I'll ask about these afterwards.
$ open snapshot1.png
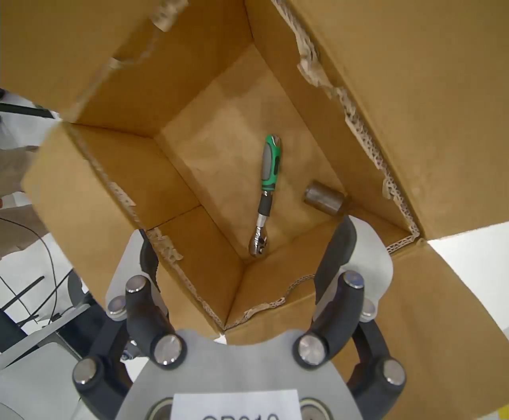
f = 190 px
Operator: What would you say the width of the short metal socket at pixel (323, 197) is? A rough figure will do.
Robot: The short metal socket at pixel (323, 197) measures 4 cm across.
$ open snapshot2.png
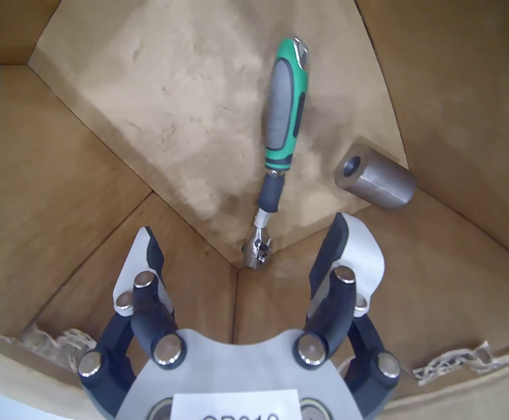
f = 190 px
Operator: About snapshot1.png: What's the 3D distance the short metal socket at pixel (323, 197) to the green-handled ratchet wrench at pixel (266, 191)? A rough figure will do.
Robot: Measured point to point, the short metal socket at pixel (323, 197) and the green-handled ratchet wrench at pixel (266, 191) are 9 cm apart.
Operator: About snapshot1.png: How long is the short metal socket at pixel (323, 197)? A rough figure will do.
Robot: End to end, the short metal socket at pixel (323, 197) spans about 6 cm.
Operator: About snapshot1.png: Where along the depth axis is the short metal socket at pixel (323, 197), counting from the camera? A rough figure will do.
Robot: The distance from the camera to the short metal socket at pixel (323, 197) is 28 cm.
